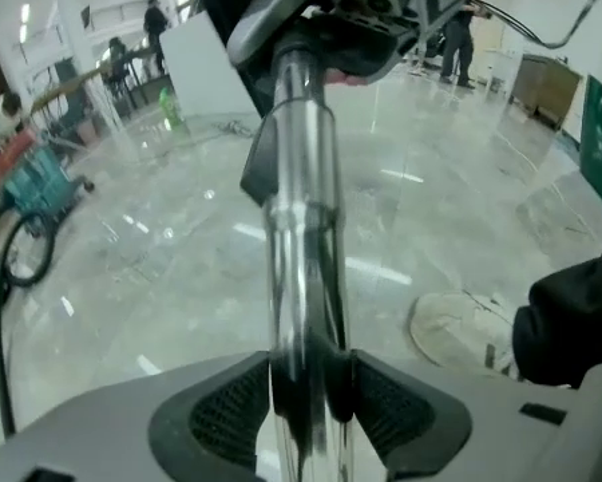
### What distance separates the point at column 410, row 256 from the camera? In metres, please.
I'd estimate 0.348 m.

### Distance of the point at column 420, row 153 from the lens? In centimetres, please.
That's 59.5 cm.

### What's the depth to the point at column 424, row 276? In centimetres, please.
Depth: 31.8 cm.

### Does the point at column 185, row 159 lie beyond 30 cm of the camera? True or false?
True.

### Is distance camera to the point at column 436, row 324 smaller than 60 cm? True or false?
True.

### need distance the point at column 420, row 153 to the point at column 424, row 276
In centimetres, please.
About 49.2 cm, straight-line.

